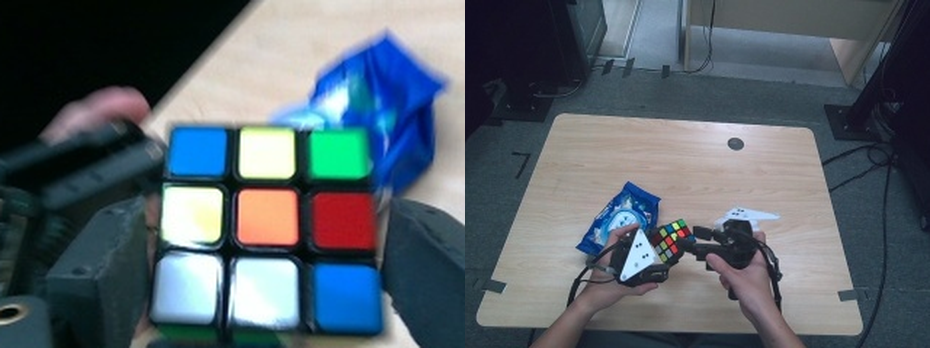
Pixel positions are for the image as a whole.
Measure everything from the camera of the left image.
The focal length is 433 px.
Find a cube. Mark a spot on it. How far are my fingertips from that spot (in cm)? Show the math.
Where the fingertips would meet: at (265, 236), depth ≈ 11.2 cm
Cube: at (269, 229), depth ≈ 11.3 cm
Ahead = object depth - fingertip depth = 11.3 - 11.2 = 0.1 cm
Right of the fingertips ≈ 0.1 cm
Down from the fingertips ≈ -0.2 cm
Distance = sqrt(ahead^2 + right^2 + down^2) = sqrt(0.1^2 + 0.1^2 + (-0.2)^2) = 0.2 cm
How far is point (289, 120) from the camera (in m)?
0.301
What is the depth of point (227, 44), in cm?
51.5
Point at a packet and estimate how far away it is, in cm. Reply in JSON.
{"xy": [386, 114], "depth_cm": 28.4}
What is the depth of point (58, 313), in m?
0.065
